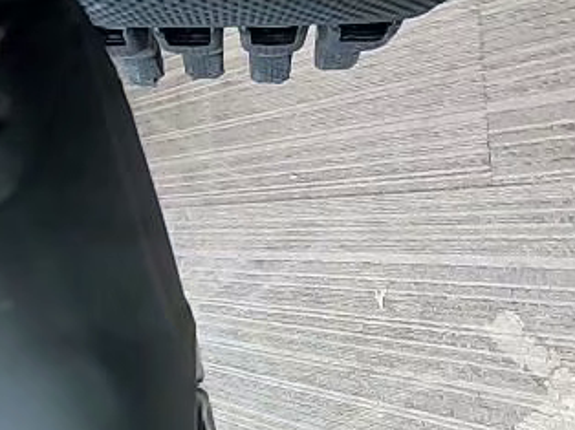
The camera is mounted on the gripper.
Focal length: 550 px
Question: Distance of the surface at (367,293) from the lens in cm? Leave out the unit.
Answer: 77.3

Question: How far is the surface at (517,145) from me, looking through this camera in cm? Leave out the unit.
Answer: 63.6

Question: Let me know the depth of the surface at (70,399). Report lengths in cm. Leave out the unit.
Answer: 4.6

Question: How far back from the lens is the surface at (292,220) in cm? Leave out the unit.
Answer: 83.3

Question: How far away does the surface at (147,341) sit from the point where this was shot in cm? Leave out the unit.
Answer: 4.9

Question: the depth at the surface at (249,200) in cm? Leave out the unit.
Answer: 88.0

Question: Estimate the distance between the camera and the surface at (557,77). Report lengths in cm. Leave out the unit.
Answer: 60.3

